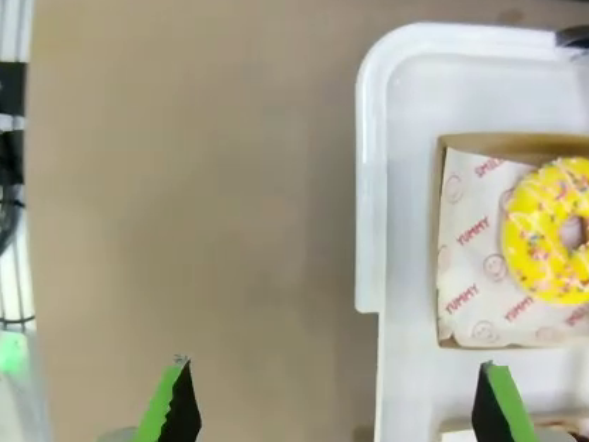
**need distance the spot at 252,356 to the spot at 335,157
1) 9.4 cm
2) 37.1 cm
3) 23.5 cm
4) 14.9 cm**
4

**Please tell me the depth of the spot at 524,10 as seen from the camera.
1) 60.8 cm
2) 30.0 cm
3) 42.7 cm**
2

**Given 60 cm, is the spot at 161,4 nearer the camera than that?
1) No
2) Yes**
2

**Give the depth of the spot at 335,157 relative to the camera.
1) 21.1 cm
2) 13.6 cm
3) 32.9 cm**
3

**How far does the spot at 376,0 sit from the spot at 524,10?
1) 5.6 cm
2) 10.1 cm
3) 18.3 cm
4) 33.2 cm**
2

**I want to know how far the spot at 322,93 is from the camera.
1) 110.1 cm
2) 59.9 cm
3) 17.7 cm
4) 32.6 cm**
4

